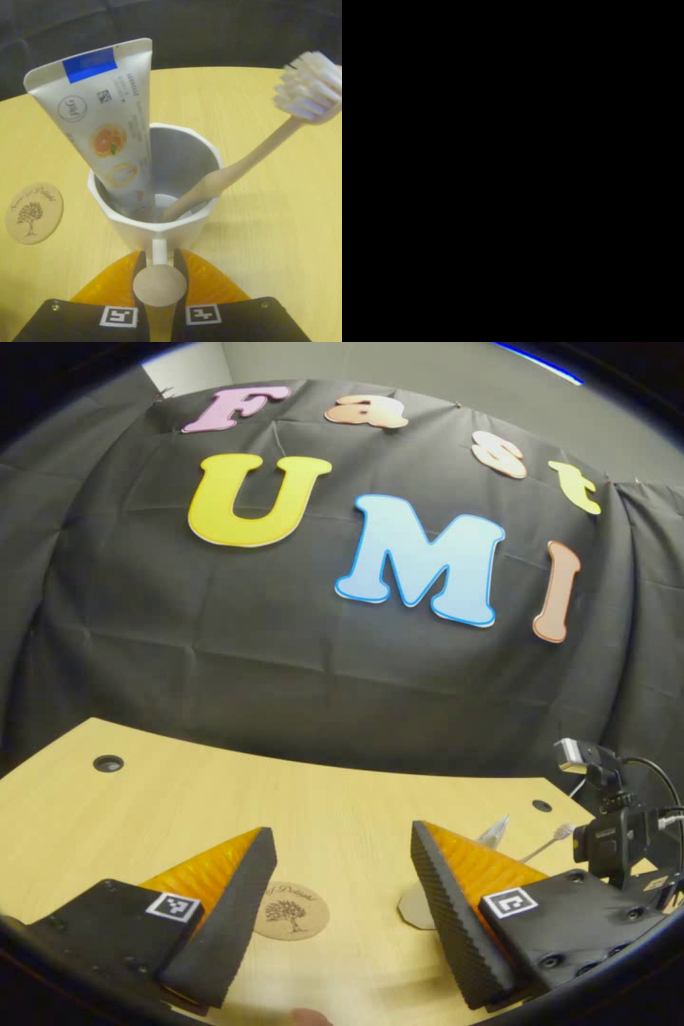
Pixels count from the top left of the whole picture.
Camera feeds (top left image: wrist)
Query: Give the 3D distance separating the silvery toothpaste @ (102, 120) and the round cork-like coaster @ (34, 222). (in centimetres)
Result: 20.5
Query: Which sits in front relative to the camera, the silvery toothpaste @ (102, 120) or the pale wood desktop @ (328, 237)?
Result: silvery toothpaste
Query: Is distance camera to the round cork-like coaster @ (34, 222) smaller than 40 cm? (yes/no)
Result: Yes
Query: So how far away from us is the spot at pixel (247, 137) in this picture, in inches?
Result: 10.0
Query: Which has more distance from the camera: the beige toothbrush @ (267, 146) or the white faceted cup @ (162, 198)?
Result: white faceted cup
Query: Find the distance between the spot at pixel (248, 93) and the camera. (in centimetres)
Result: 31.3
